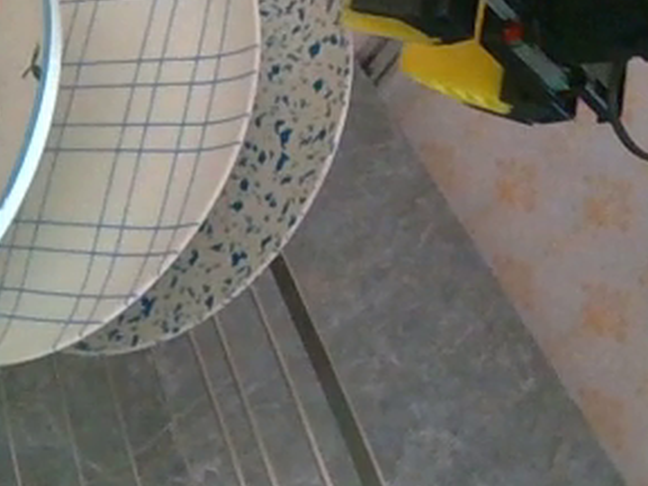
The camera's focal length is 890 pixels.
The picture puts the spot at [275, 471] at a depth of 53.1 cm.
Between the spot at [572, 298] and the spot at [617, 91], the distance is 46.1 cm.
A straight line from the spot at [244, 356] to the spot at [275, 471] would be 7.7 cm long.
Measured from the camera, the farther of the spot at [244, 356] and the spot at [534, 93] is the spot at [244, 356].
